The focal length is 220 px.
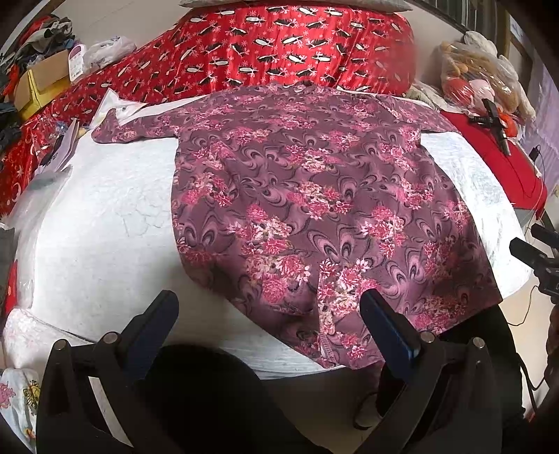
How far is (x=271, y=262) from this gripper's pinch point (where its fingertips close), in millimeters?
32

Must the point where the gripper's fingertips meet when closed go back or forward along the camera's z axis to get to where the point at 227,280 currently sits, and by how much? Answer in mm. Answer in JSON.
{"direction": "forward", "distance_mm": 28}

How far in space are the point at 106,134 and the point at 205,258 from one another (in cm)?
44.7

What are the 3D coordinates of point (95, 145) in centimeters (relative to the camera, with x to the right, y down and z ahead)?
(-41.3, -19.6, 34.7)

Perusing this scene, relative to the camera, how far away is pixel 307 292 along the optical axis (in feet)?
0.496

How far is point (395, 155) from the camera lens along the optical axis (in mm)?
245

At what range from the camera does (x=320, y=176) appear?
214mm

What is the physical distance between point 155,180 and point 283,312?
0.704 ft

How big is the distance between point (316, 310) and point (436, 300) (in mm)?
158

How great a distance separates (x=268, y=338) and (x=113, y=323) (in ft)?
0.469

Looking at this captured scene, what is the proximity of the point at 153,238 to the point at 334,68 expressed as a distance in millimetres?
645

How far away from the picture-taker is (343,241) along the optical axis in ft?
0.568

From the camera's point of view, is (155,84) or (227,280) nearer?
(227,280)

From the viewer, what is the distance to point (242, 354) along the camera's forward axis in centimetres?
16.4

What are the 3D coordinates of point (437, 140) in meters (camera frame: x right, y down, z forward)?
(0.334, -0.178, 0.307)

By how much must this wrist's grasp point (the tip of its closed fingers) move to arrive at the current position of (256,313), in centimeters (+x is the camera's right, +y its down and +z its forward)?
(-1.2, 3.1, 2.8)

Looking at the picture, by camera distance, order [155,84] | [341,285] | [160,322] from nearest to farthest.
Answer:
[160,322] < [341,285] < [155,84]

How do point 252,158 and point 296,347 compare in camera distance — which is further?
point 252,158

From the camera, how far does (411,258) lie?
17.3cm

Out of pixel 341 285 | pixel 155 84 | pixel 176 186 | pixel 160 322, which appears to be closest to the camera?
pixel 160 322

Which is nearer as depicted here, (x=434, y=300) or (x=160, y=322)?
(x=160, y=322)

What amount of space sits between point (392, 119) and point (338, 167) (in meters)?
0.206

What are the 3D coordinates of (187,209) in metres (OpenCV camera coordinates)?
(-0.082, -0.019, 0.195)

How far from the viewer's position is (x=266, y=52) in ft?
1.461

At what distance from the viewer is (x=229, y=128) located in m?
0.280

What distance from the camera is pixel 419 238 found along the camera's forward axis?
0.587 feet

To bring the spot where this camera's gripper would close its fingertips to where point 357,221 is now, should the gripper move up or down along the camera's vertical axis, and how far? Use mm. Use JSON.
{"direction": "up", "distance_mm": 41}
